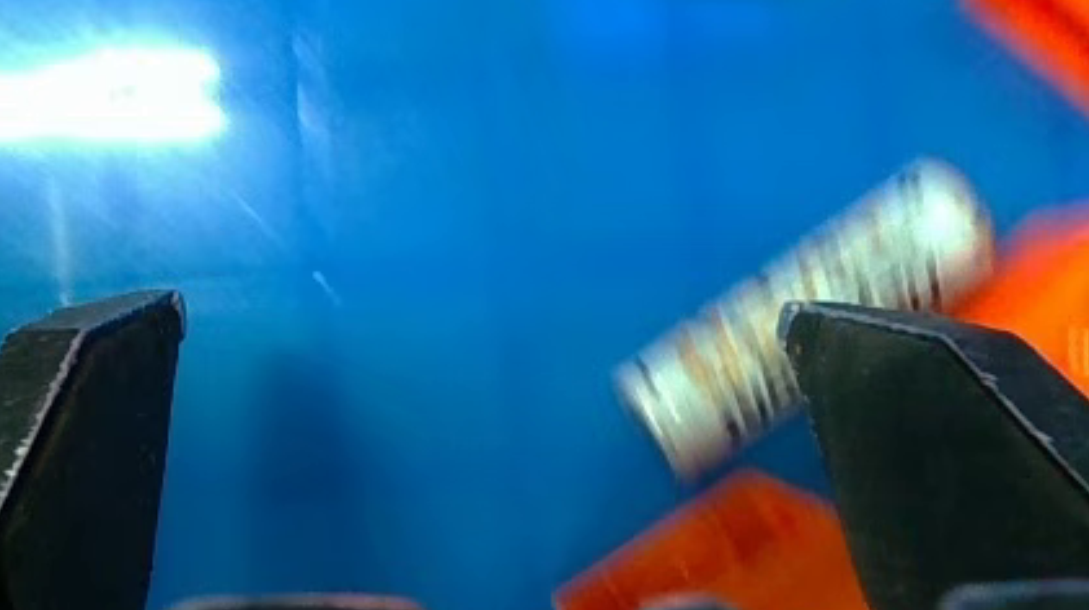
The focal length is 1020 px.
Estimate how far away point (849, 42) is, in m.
0.122
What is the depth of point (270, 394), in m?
0.119
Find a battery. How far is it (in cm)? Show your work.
Location: (911, 246)
Edges: (650, 429), (979, 201)
Span in pixels = sqrt((979 - 650)**2 + (429 - 201)**2) = 400 px
Physical span ~ 4.8 cm
Depth = focal length * physical span / span in pixels = 1020 * 4.8 / 400 = 12.2 cm
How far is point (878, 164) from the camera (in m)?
0.121
